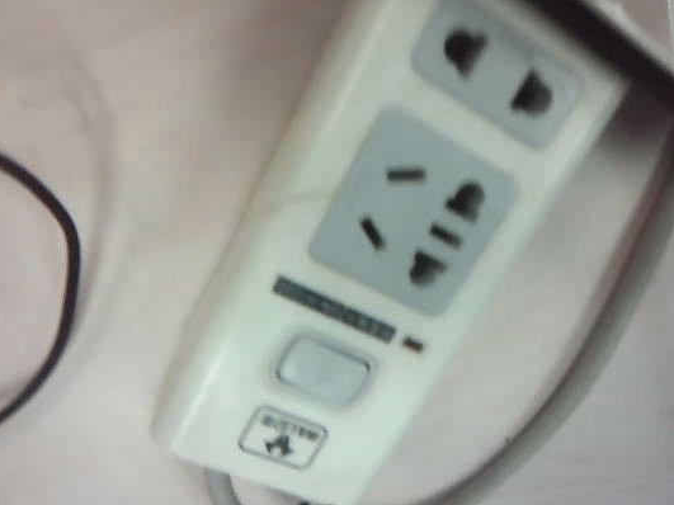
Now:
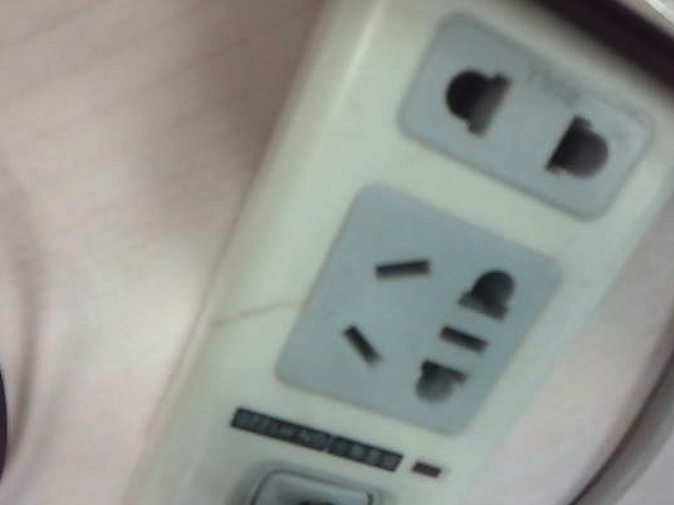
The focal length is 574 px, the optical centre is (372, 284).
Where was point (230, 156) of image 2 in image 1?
[273, 102]
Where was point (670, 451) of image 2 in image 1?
[606, 387]
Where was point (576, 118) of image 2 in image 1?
[531, 71]
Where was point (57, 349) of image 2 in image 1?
[118, 250]
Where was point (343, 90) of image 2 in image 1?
[375, 36]
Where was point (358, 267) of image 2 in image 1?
[375, 170]
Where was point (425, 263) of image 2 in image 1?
[422, 172]
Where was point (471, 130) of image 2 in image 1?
[460, 73]
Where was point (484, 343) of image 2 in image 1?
[460, 241]
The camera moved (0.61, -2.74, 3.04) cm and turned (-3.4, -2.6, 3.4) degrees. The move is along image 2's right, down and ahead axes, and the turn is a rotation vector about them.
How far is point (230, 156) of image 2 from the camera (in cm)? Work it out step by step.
In image 1: (273, 102)
Lens distortion: small
With the camera's turn undone = (273, 102) rotated by (3.4, 2.6, -3.4) degrees = (286, 71)
Parallax in y = 71 - 156 = -85 px
Pixels from centre = 71 - 284 = -213 px
Depth = (focal length × move down - pixels from centre × move ahead) / parallax = (574 × (-2.74) - (-213) × 3.04) / (-85) = (-1572.76 - (-647.52)) / (-85) = -925.24 / (-85) = 10.9 cm
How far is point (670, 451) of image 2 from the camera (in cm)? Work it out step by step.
In image 1: (606, 387)
Lens distortion: small
With the camera's turn undone = (606, 387) rotated by (3.4, 2.6, -3.4) degrees = (640, 339)
Parallax in y = 339 - 451 = -112 px
Pixels from centre = 339 - 284 = 55 px
Depth = (focal length × move down - pixels from centre × move ahead) / parallax = (574 × (-2.74) - 55 × 3.04) / (-112) = (-1572.76 - 167.2) / (-112) = -1739.96 / (-112) = 15.5 cm
